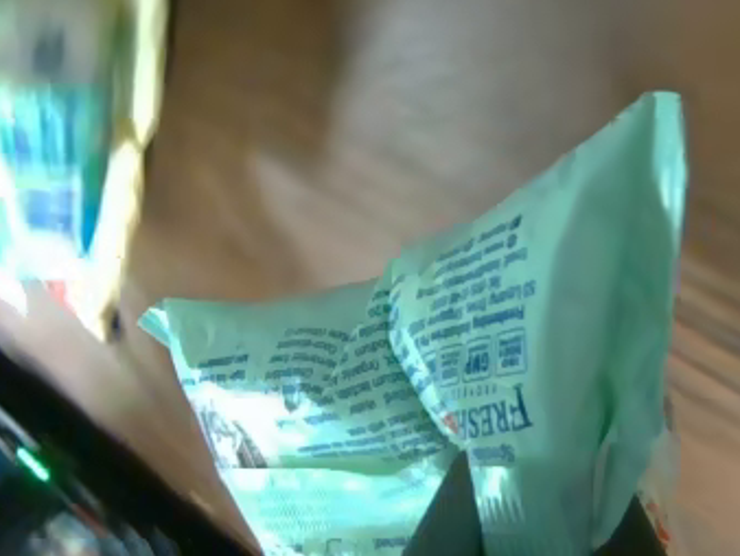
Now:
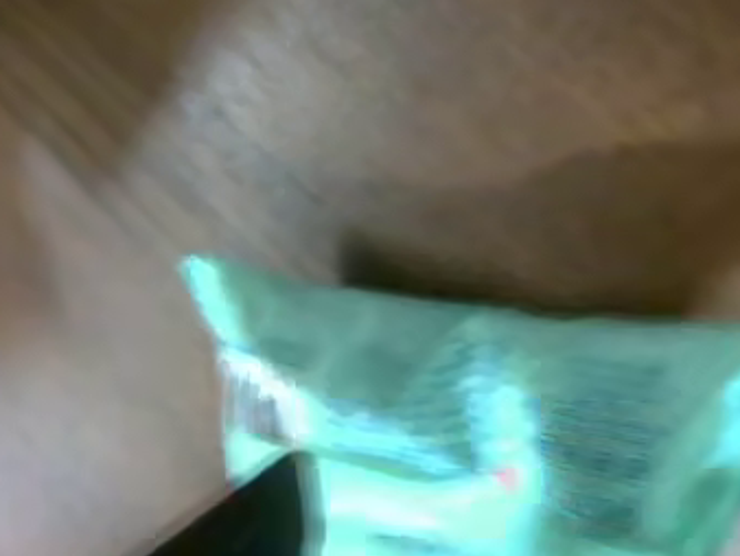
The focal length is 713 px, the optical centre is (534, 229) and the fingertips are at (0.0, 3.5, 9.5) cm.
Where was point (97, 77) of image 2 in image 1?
[282, 71]
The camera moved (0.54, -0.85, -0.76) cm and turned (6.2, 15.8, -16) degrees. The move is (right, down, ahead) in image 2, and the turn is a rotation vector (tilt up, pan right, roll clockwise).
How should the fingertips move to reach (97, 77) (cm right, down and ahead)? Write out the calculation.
Same point in image 1: (282, 71)
Lens distortion: small
Corrected for the turn = (282, 71) rotated by (-6.2, -15.8, 16) degrees = (96, 34)
Shift in y = 34 − 77 = -43 px
Pixels from centre = 34 − 229 = -195 px
Depth = (focal length × move down − pixels from centre × move ahead) ÷ shift = (713 × (-0.85) − (-195) × (-0.76)) ÷ (-43) = (-606.05 − 148.2) ÷ (-43) = -754.25 ÷ (-43) = 17.5 cm
Right of the camera = (x − centre x) × depth ÷ focal length = (97 − 534) × 17.5 ÷ 713 = -10.7 cm
Down from the camera = (y − centre y) × depth ÷ focal length = (77 − 229) × 17.5 ÷ 713 = -3.7 cm
From the fingertips = (right, down, depth) − fingertips = (-10.7, -3.7, 17.5) − (0.0, 3.5, 9.5) = (-10.7, -7.2, 8.0) cm
Between the fingers? no
